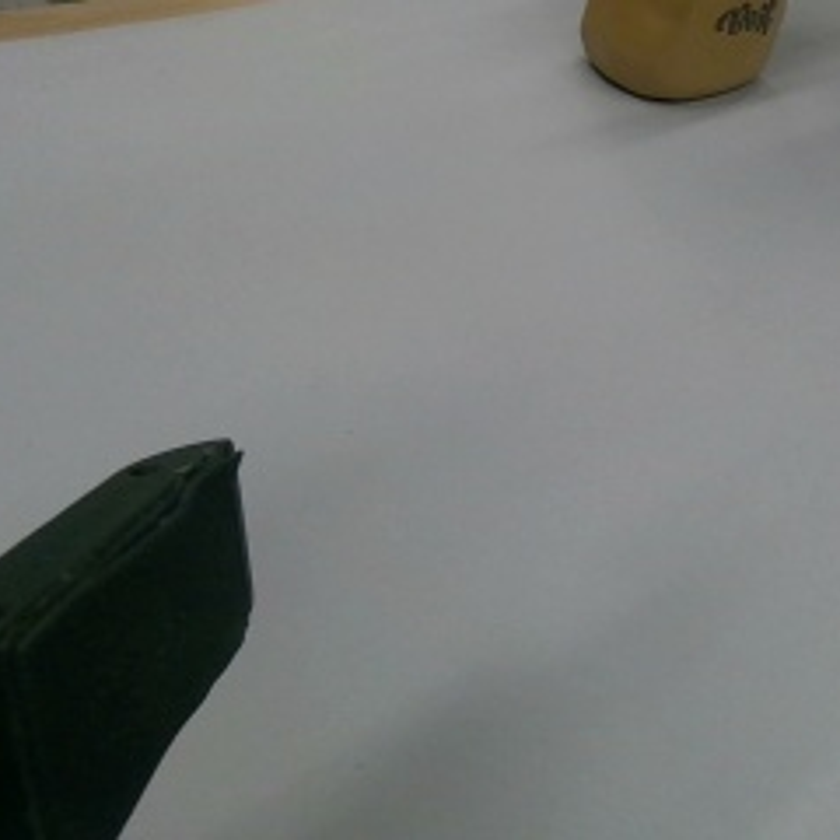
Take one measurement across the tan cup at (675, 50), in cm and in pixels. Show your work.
Real size ≈ 7.7 cm
Opposite edges: (586, 50), (768, 50)
Size in pixels = 768 − 586 = 182 px
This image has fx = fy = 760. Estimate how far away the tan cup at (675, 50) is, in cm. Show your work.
Depth = focal length × real size ÷ size in pixels = 760 × 7.7 ÷ 182 = 32.2 cm
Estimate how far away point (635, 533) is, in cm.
16.8
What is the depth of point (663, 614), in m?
0.155
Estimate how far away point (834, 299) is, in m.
0.233
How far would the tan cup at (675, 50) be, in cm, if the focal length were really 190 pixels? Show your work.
Depth = focal length × real size ÷ size in pixels = 190 × 7.7 ÷ 182 = 8.0 cm
